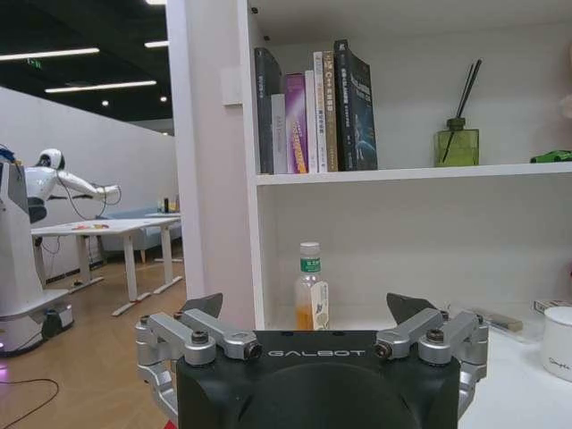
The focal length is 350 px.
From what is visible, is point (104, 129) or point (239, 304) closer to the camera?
point (239, 304)

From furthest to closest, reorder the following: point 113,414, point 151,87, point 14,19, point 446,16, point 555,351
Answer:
point 14,19 > point 151,87 > point 113,414 > point 446,16 > point 555,351

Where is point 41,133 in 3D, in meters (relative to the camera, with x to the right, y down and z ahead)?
(-2.995, -1.047, 4.228)

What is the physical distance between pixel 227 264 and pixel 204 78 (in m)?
0.499

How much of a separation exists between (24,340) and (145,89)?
3.839 m

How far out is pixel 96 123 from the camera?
16.962 feet

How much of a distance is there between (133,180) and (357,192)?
5.769 meters

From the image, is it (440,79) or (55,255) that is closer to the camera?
(440,79)

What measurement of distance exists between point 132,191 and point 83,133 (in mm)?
1247

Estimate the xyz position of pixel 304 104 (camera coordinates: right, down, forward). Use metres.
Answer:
(0.033, -0.237, 0.721)

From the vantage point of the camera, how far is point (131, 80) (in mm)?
4465

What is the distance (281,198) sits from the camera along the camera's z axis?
0.927 metres

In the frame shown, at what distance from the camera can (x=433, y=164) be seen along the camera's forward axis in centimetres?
86.4

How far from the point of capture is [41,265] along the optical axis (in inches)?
133.16

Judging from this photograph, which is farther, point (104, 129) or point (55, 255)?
point (104, 129)

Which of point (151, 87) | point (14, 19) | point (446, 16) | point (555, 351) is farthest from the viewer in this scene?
point (14, 19)

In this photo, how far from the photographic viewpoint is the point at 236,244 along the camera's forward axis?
0.957 meters

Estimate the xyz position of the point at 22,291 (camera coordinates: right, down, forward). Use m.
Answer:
(-1.864, 0.506, 2.446)

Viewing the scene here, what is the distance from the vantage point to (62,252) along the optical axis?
4.361 metres

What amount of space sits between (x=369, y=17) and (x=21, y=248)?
9.005 ft

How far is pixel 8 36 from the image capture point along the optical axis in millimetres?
6076

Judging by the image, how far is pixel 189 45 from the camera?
913mm

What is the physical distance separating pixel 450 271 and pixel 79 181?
2.785 meters
